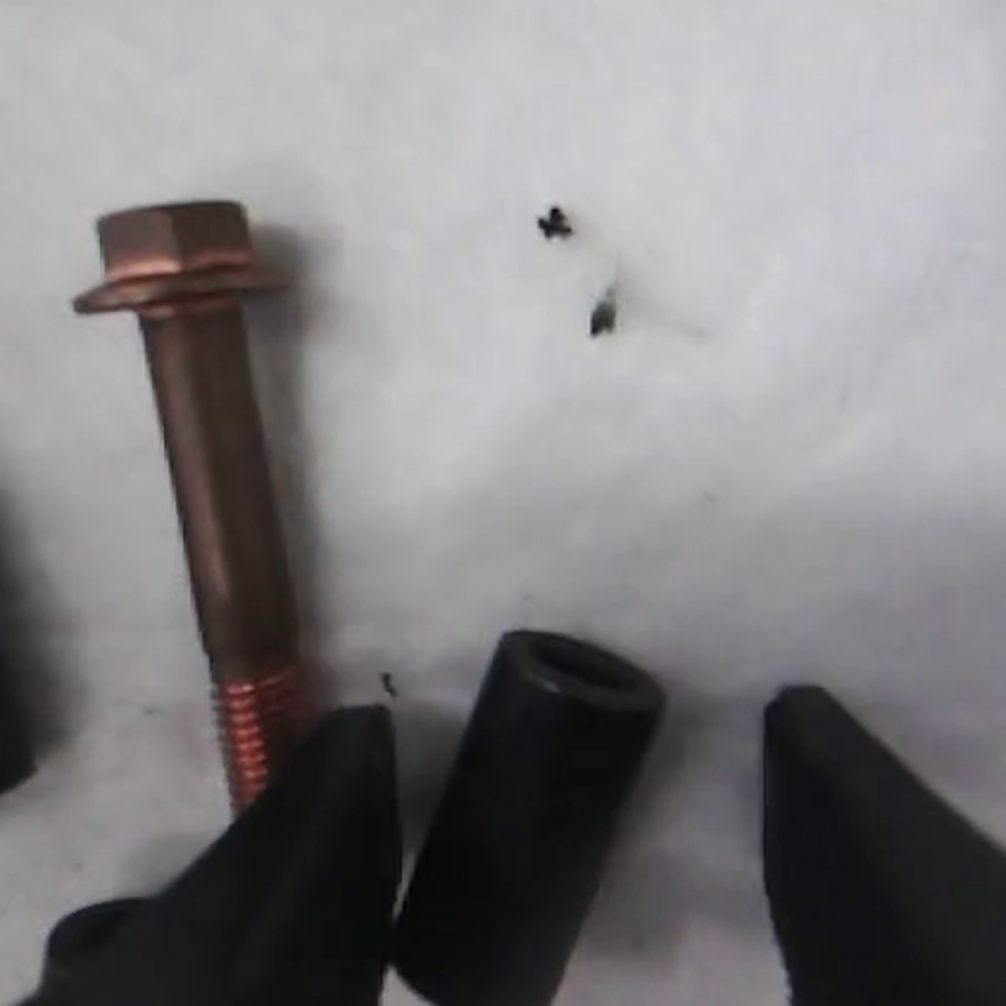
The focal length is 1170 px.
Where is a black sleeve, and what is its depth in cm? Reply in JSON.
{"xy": [522, 847], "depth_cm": 11.1}
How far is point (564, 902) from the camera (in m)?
0.113
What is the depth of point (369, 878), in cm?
11.0
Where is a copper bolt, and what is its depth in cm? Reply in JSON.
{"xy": [215, 503], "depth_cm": 11.9}
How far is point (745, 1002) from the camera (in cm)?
12.5
